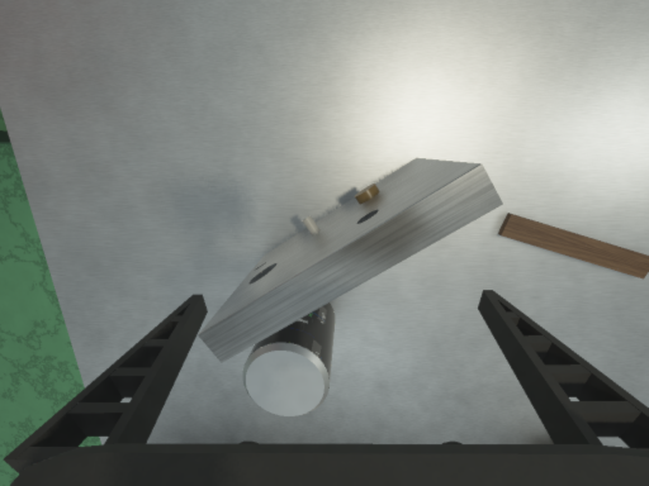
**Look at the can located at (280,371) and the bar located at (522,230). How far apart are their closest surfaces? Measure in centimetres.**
~19 centimeters.

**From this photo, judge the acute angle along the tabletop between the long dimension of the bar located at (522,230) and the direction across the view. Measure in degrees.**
~16 degrees.

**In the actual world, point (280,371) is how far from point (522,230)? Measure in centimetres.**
~26 centimeters.

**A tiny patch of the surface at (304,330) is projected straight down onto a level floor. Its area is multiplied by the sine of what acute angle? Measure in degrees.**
~0 degrees.

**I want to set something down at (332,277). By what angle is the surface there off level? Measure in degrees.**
~0 degrees.

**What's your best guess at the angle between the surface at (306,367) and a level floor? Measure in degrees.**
~1 degree.

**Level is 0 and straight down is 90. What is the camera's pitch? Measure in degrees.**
~73 degrees.

